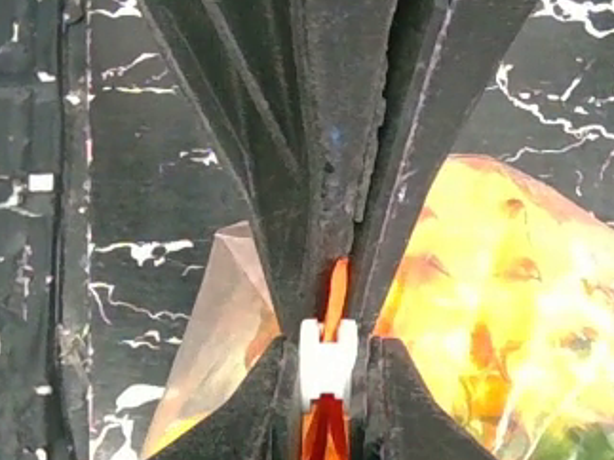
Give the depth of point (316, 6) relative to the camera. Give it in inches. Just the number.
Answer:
4.3
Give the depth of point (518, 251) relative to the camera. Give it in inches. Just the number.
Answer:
7.3
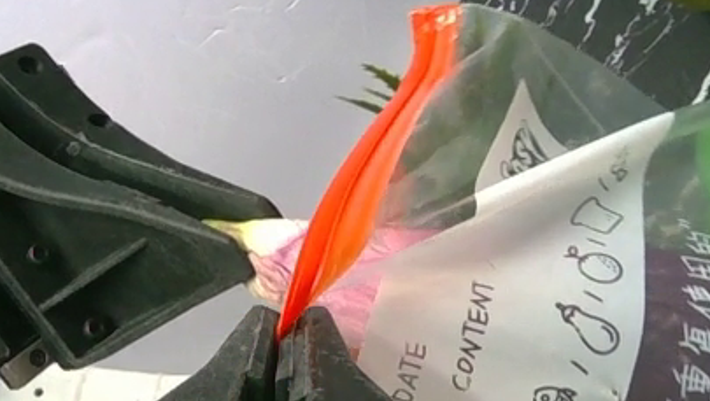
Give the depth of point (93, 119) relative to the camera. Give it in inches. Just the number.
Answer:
9.9
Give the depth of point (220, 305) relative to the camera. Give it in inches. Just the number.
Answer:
33.6
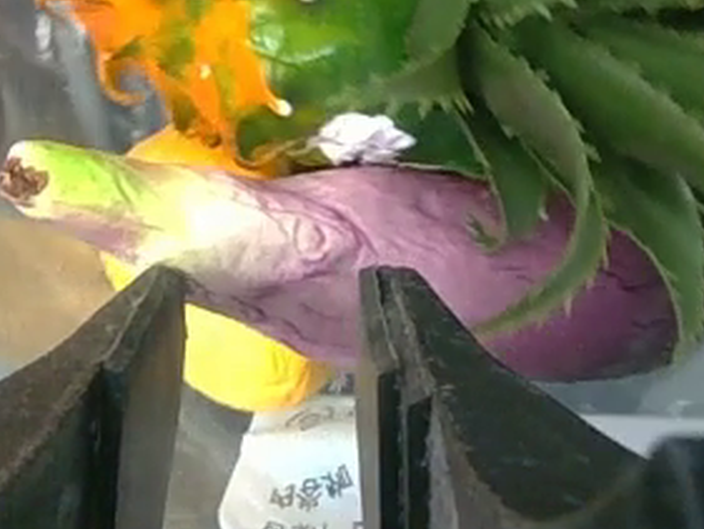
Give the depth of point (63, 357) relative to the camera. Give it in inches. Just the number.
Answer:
4.4
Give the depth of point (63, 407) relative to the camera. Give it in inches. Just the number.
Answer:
3.9
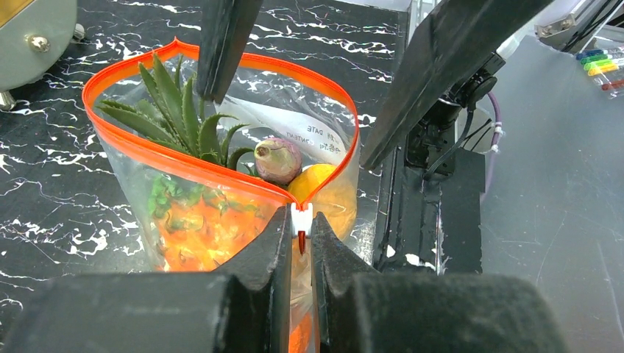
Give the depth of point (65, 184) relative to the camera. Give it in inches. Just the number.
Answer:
15.5
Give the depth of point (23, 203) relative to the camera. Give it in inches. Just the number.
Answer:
14.9
